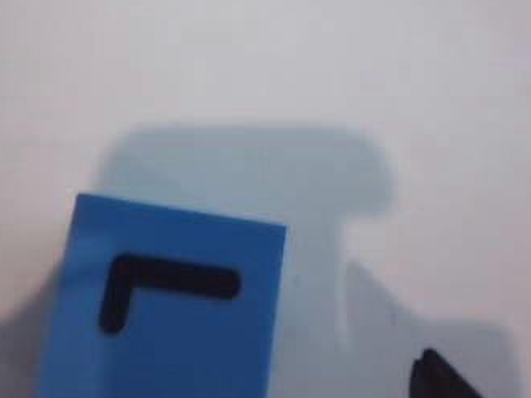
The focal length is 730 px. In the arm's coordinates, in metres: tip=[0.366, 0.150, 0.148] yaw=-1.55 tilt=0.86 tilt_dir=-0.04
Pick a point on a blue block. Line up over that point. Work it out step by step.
Blue block: at (154, 363)
Spot straight below the gripper: (154, 356)
Error right in the image ~ 0.000 m
Error up in the image ~ -0.002 m
Image right, in the arm's axes = (cos(yaw), sin(yaw)) = (cos(-1.55), sin(-1.55)) = (0.021, -1.000)
Image up, in the arm's axes = (-sin(yaw), cos(yaw)) = (1.000, 0.021)
Move = error right * image right + error up * image up = 0.000 * (0.021, -1.000) + (-0.002) * (1.000, 0.021) = (-0.002, 0.000) m
New position = tip + move = (0.366, 0.150) + (-0.002, 0.000) = (0.364, 0.150) m
Length of the move = sqrt((-0.002)**2 + 0.000**2) = 0.002 m
Lined up before the move (within 0.02 m)? 0.002 < 0.02, so yes
